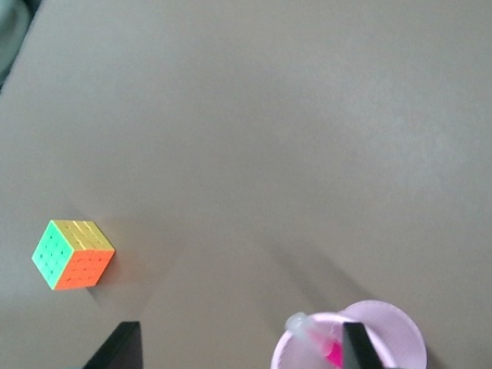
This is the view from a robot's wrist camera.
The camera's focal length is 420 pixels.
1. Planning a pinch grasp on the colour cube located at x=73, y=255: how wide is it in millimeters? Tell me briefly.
Roughly 81 mm.
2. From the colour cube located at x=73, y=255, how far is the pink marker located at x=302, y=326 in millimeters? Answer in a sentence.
It comes to 312 mm.
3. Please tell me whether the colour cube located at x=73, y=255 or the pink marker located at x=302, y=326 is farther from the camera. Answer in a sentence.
The colour cube is further away.
